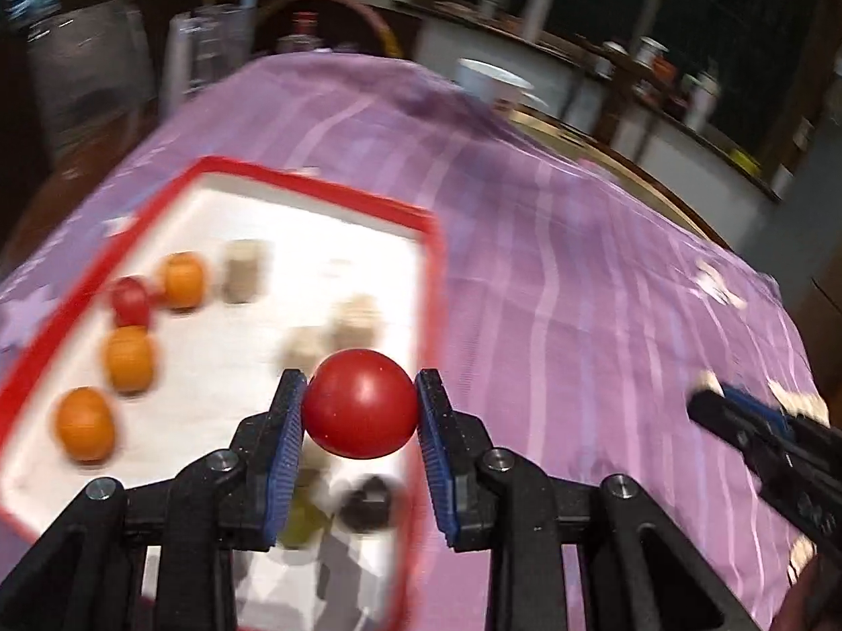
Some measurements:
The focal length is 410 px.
Input: For my lab report, what is the width of the red tomato located at [361, 408]? No need to be exact.
Output: 31 mm.
Input: Depth to the red-rimmed white tray located at [334, 242], please. No need to be exact.
Output: 319 mm.
Input: Checking: how far is the red tomato located at [361, 408] from my camera right now? No need to be exact.
Output: 102 mm.
Input: What is the direct line distance between the red tomato located at [361, 408] and the red-rimmed white tray located at [334, 242]? No need to be exact.
Output: 226 mm.
